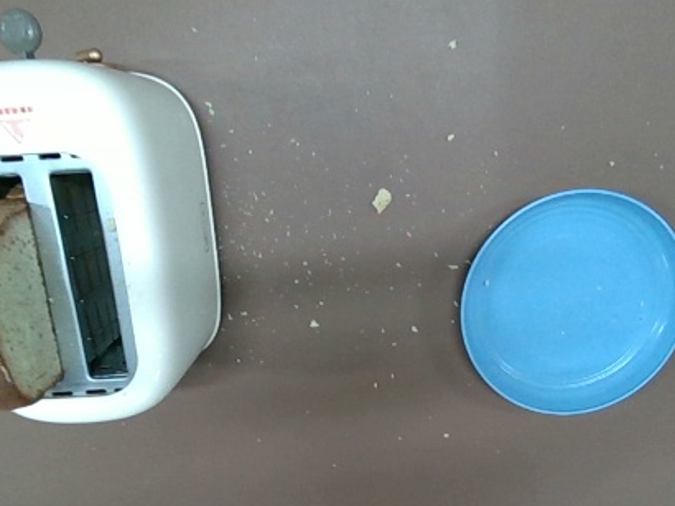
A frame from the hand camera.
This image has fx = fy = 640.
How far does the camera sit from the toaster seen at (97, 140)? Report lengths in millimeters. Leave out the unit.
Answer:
364
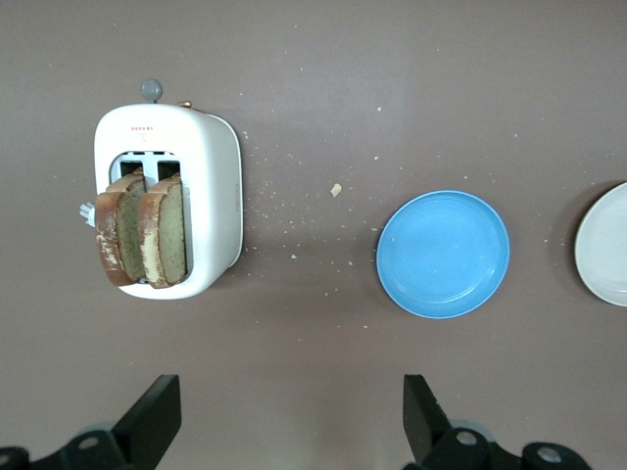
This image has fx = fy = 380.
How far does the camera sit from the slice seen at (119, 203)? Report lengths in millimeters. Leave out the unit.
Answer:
364
